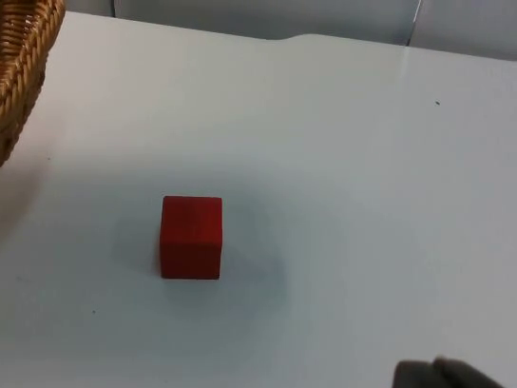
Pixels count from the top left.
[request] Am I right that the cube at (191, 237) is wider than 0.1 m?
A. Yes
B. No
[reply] B.
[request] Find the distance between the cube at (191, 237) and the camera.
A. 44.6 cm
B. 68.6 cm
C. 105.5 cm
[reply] A.
